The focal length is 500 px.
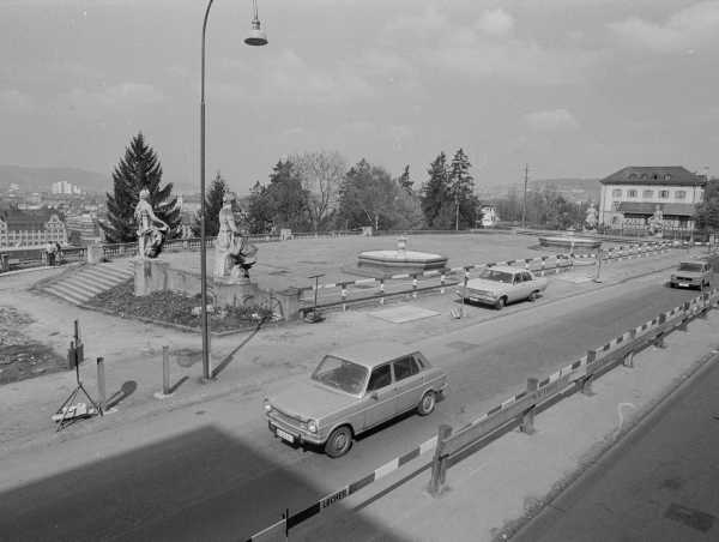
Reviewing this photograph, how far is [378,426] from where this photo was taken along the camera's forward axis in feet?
30.5

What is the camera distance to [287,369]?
1284 cm

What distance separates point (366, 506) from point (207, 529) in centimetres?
209

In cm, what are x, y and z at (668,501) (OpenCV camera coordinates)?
(447, 334, 723)

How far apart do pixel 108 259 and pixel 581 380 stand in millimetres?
28284

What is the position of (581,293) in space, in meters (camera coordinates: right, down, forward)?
(11.16, 1.11, 25.09)

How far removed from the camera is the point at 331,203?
74.3 meters

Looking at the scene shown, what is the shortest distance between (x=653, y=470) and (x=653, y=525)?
1698mm

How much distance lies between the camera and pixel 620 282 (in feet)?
95.0

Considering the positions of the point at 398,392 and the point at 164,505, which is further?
the point at 398,392

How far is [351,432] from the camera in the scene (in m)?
8.45

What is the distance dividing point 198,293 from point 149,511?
13.5 m

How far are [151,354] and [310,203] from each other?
6049cm

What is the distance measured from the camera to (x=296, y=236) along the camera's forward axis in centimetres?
5294

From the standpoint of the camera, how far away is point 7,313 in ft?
63.7

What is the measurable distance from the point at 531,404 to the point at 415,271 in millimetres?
20546

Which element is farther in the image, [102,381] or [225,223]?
[225,223]

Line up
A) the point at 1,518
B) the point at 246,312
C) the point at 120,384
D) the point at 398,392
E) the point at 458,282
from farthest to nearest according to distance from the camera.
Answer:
the point at 458,282 → the point at 246,312 → the point at 120,384 → the point at 398,392 → the point at 1,518

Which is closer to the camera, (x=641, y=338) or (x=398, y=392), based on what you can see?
(x=398, y=392)

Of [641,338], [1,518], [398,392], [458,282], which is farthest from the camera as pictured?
[458,282]

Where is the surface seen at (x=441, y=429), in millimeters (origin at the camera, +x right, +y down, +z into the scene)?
(1162, 2247, 7074)

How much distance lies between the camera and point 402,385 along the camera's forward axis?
9.27 metres

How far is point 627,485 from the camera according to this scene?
7.66 metres
